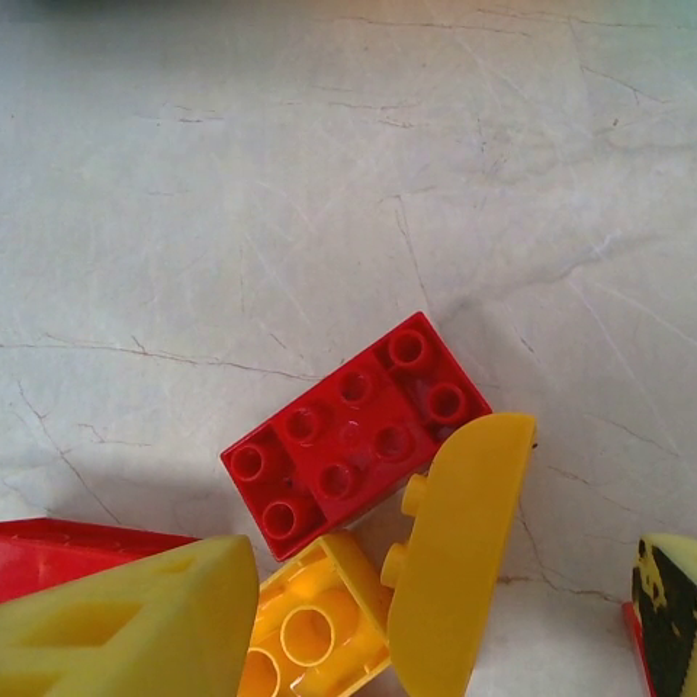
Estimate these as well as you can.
Toward the red brick at (x=355, y=436), the hollow yellow brick at (x=304, y=632) must move in the image in this vertical direction: up.
From the red brick at (x=355, y=436), the jaws are off to the right as seen in the photo.
To line up with the gripper, the hollow yellow brick at (x=304, y=632) must be moved to the right in this image.
